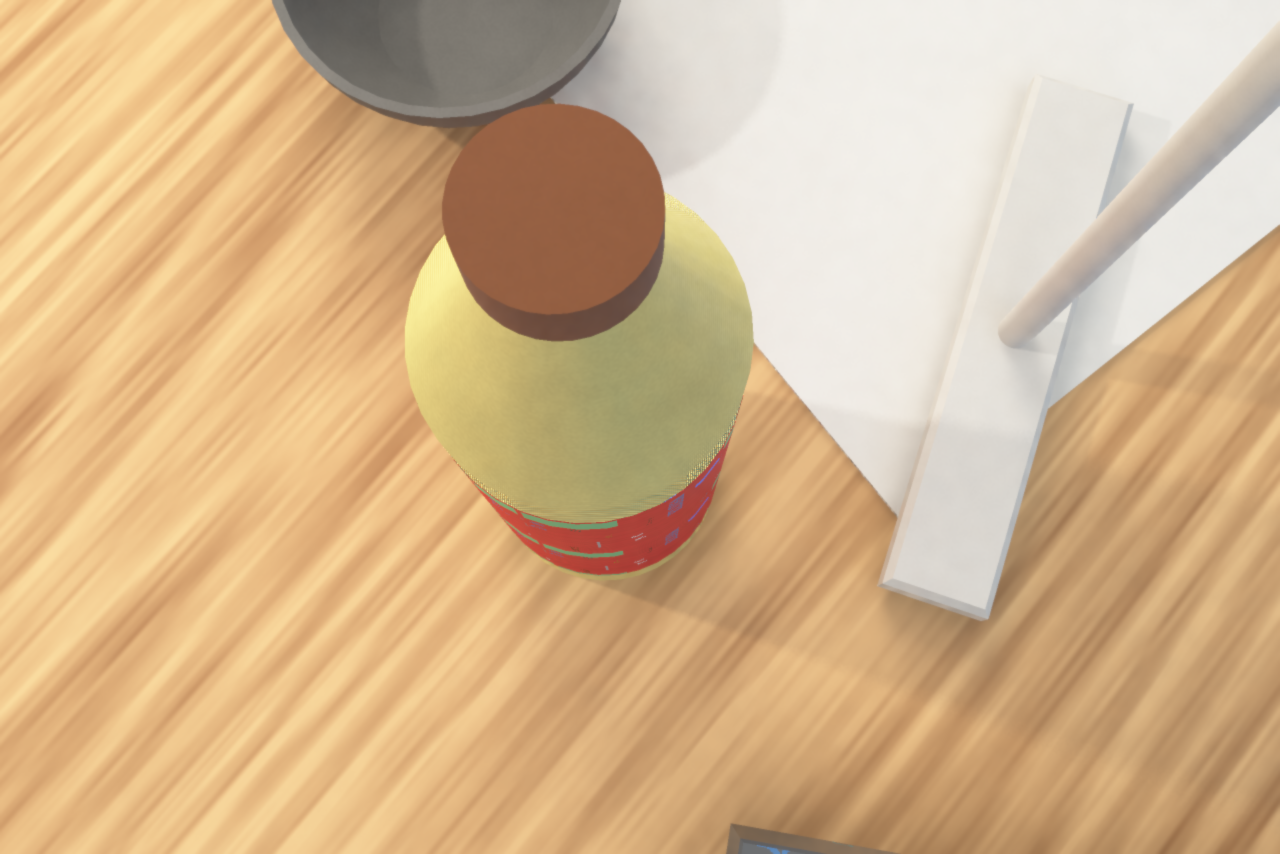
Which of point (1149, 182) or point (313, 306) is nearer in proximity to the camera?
point (1149, 182)

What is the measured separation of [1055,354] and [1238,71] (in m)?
0.152

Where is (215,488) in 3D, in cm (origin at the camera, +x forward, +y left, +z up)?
(36.6, 12.2, -1.8)

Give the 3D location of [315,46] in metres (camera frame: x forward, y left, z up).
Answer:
(0.363, 0.093, 0.109)

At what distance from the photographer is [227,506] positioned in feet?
1.197

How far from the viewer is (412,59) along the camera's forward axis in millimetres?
387

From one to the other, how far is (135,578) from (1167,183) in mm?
286

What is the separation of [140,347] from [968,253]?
24.7 cm

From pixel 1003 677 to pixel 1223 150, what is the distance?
0.172 meters

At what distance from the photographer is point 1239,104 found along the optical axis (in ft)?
0.704

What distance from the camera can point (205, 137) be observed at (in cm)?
38.9

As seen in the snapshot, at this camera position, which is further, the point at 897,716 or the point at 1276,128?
the point at 1276,128

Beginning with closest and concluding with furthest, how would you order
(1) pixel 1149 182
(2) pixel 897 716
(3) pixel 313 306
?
(1) pixel 1149 182
(2) pixel 897 716
(3) pixel 313 306

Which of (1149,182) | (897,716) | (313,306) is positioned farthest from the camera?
(313,306)

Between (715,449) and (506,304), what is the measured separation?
7.8cm

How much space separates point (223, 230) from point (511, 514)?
6.91 inches

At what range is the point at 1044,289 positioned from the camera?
318 millimetres

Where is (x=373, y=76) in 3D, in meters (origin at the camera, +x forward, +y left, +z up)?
(0.378, 0.079, 0.104)

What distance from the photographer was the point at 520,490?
0.221 meters

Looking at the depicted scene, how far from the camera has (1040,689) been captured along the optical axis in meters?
0.352

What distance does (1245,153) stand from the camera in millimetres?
383

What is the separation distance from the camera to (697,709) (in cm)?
35.2
